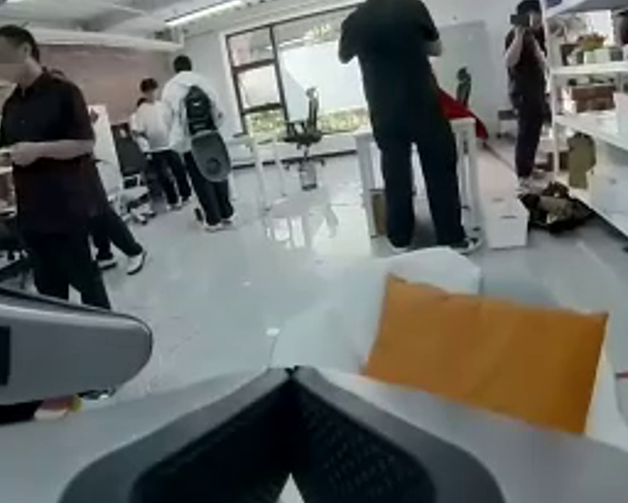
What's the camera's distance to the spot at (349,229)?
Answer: Approx. 2.93m
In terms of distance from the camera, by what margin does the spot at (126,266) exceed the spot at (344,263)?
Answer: Approx. 0.54m
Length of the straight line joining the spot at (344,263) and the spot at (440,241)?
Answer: Approx. 0.62m
